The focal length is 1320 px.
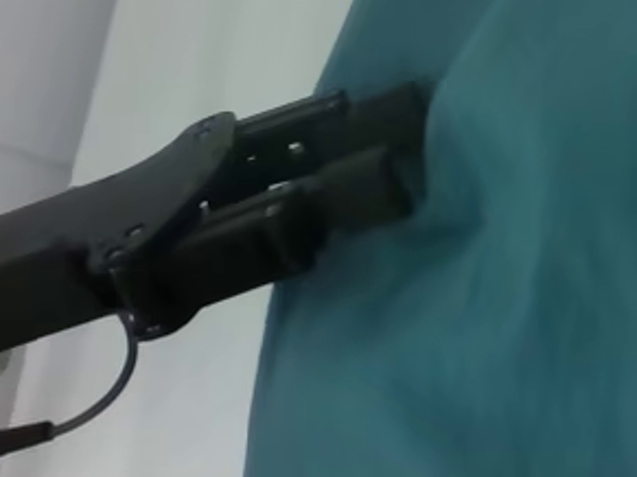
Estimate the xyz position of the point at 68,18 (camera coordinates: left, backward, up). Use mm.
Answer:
(175, -962, 156)

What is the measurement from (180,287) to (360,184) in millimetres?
60

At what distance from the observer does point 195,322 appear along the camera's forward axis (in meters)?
0.607

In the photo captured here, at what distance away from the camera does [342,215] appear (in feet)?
1.142

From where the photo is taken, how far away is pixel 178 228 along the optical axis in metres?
0.365

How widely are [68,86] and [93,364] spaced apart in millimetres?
294

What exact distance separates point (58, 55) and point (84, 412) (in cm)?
34.6

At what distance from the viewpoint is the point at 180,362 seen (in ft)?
2.004

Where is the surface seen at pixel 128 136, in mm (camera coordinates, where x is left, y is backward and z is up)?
(111, -798, 60)

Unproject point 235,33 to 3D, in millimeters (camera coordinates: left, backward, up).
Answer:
(41, -668, 102)

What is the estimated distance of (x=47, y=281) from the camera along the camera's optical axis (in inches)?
15.17

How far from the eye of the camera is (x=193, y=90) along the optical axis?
70.4cm

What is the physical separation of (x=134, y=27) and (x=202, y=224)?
51.0 cm

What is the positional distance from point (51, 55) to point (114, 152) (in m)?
0.176

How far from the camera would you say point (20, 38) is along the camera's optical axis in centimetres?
95.0

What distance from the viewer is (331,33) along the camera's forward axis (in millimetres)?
550

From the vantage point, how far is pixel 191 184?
372 mm
